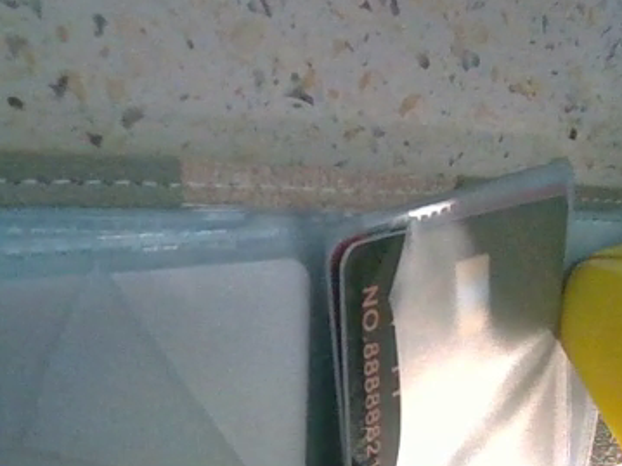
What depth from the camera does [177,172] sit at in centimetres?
8.8

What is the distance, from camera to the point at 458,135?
0.353 feet

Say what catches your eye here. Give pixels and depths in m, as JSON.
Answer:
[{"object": "dark credit card", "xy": [369, 316], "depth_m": 0.096}, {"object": "card holder", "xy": [146, 383], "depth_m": 0.085}]

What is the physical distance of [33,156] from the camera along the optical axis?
0.08 meters

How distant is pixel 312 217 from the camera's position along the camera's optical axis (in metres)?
0.10

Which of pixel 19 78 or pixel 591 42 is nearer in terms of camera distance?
pixel 19 78

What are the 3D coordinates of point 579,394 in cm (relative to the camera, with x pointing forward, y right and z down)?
(13.3, 5.5, 3.3)

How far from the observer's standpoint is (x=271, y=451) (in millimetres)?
95

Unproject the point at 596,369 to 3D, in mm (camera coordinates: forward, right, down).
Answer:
(111, 49, 23)

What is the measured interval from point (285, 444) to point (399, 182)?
4.3cm

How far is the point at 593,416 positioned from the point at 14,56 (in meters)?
0.12

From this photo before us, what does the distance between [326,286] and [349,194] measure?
1.4 cm

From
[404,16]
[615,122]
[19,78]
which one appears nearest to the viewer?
[19,78]

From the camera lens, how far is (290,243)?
9.3 cm

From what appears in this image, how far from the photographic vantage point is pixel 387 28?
0.321 ft

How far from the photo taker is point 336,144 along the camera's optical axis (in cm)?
9.8

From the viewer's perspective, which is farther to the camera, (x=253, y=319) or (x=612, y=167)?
(x=612, y=167)

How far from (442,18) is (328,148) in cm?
2.6
